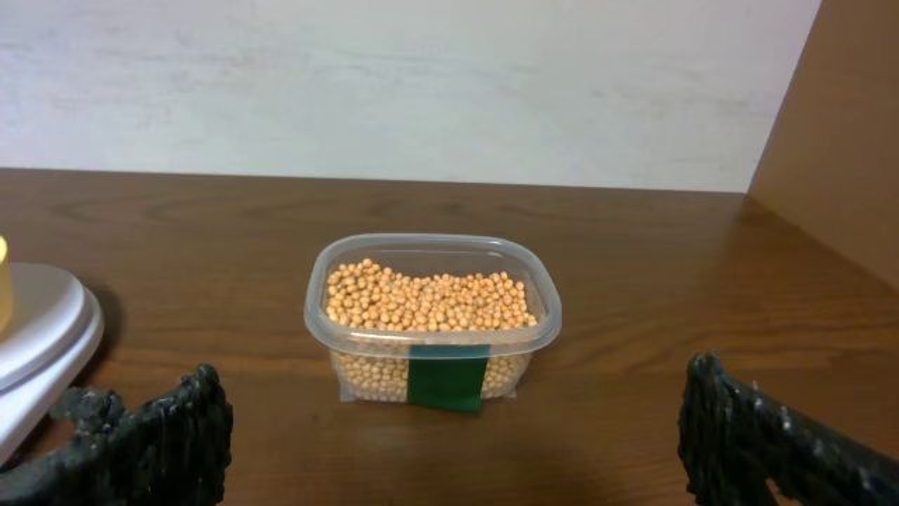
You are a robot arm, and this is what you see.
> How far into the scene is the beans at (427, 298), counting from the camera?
30.4 cm
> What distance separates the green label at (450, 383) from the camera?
28.0 cm
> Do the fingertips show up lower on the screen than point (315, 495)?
No
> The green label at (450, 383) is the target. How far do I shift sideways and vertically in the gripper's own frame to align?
Right by 0.2 cm; down by 11.9 cm
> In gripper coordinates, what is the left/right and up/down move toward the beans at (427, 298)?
Left by 1.3 cm; down by 8.4 cm
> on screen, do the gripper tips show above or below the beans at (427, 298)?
Below
